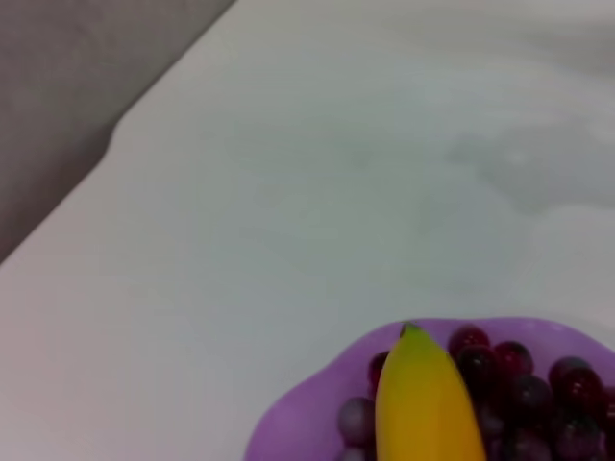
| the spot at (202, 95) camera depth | 59.0 cm |
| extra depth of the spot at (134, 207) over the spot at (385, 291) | 10.0 cm |
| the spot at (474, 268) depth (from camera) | 40.8 cm |
